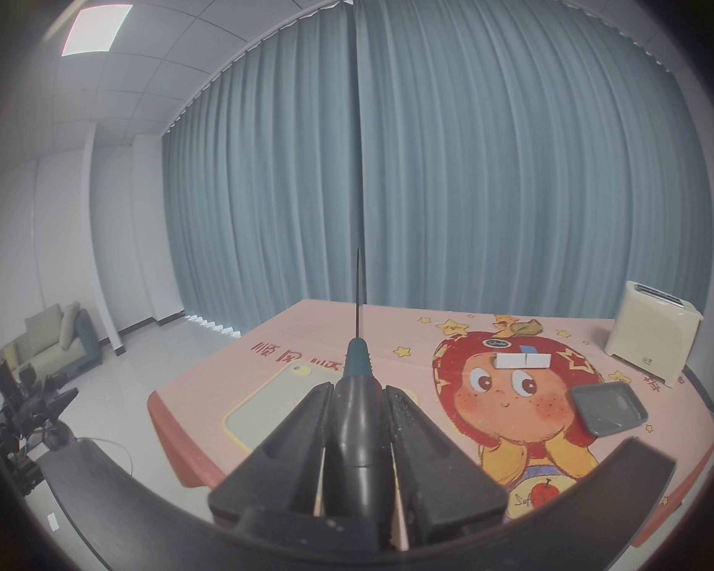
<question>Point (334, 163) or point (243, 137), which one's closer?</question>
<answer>Point (334, 163)</answer>
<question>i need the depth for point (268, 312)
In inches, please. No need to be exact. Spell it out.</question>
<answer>Sixty-six inches</answer>
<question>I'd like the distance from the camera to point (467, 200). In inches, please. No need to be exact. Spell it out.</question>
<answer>Thirty-four inches</answer>
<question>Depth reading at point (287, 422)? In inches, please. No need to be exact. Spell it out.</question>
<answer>Two inches</answer>
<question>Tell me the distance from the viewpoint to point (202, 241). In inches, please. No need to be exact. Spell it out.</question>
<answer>Seventy inches</answer>
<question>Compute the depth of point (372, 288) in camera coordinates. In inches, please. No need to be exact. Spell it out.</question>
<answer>Forty-five inches</answer>
